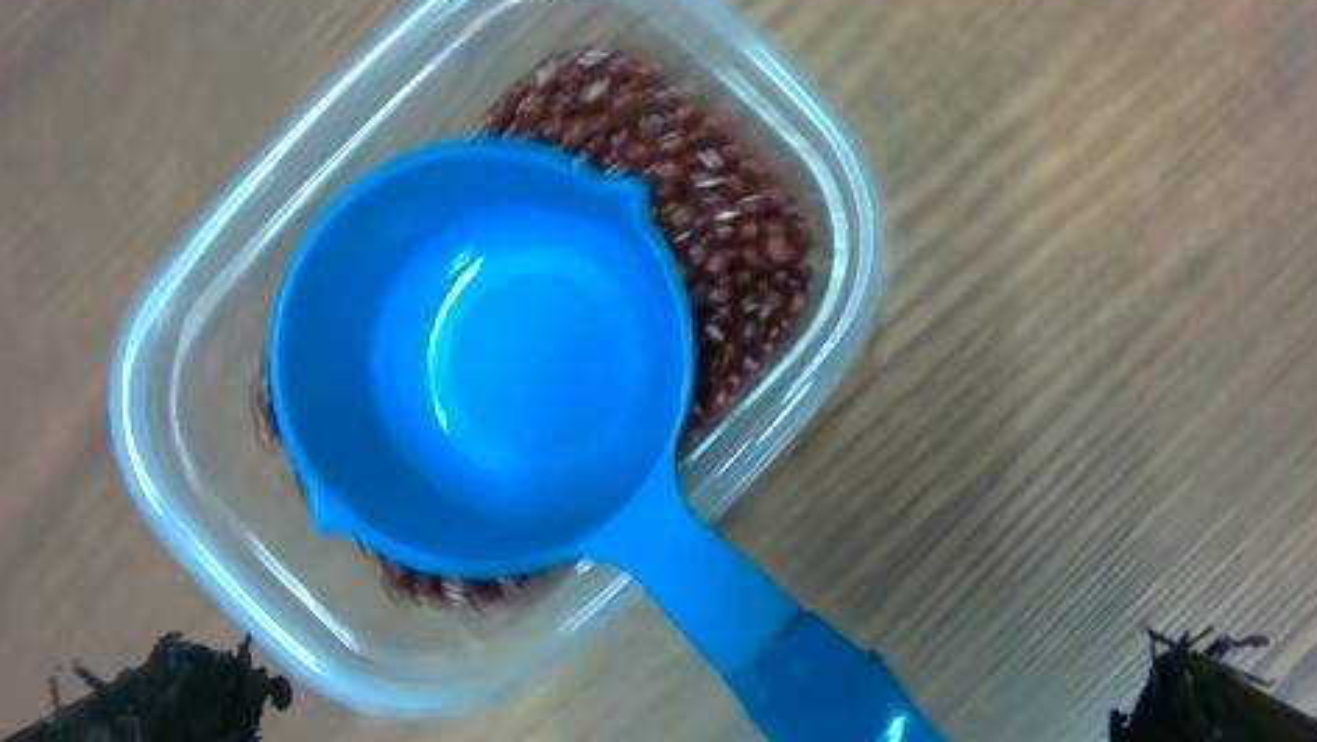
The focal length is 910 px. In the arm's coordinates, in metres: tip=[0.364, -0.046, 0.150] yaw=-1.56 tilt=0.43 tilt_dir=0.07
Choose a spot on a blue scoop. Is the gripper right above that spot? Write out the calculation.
Blue scoop: at (481, 350)
Spot straight below the gripper: (713, 554)
Offset right in the picture ≈ -0.060 m
Offset up in the picture ≈ 0.040 m
Picture right, in the arm's axes = (cos(yaw), sin(yaw)) = (cos(-1.56), sin(-1.56)) = (0.011, -1.000)
Picture up, in the arm's axes = (-sin(yaw), cos(yaw)) = (1.000, 0.011)
Move = offset right × picture right + offset up × picture up = -0.060 × (0.011, -1.000) + 0.040 × (1.000, 0.011) = (0.039, 0.060) m
Goal = tip + move = (0.364, -0.046) + (0.039, 0.060) = (0.403, 0.014) m
Distance to move = √(0.039² + 0.060²) = 0.072 m
Lined up (within 0.02 m)? 0.072 ≥ 0.02, so no
